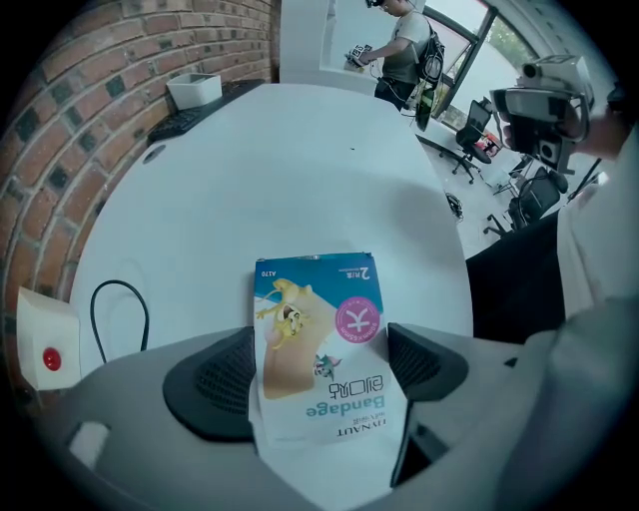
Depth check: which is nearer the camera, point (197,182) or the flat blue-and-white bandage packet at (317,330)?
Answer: the flat blue-and-white bandage packet at (317,330)
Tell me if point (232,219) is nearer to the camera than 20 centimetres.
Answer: yes
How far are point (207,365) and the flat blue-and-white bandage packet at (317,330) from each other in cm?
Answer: roughly 6.0 centimetres
